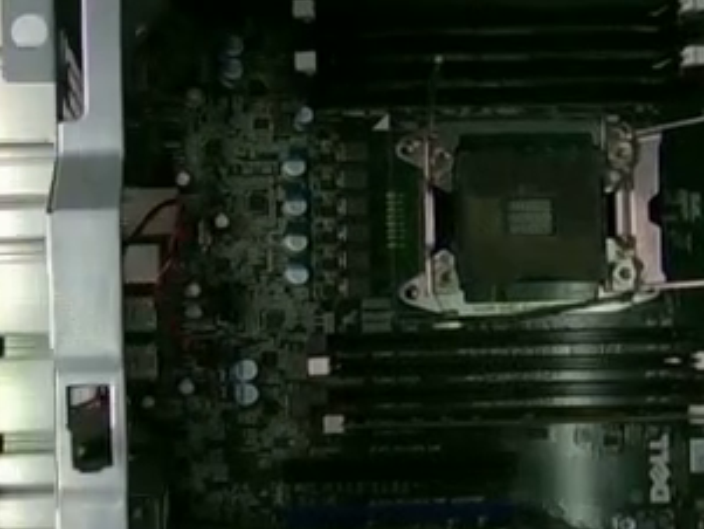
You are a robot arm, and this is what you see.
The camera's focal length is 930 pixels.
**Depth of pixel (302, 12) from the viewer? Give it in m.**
~0.358 m

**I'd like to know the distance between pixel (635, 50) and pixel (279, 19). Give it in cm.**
~14.0 cm

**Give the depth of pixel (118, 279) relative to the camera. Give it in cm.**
~20.6 cm

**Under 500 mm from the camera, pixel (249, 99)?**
Yes

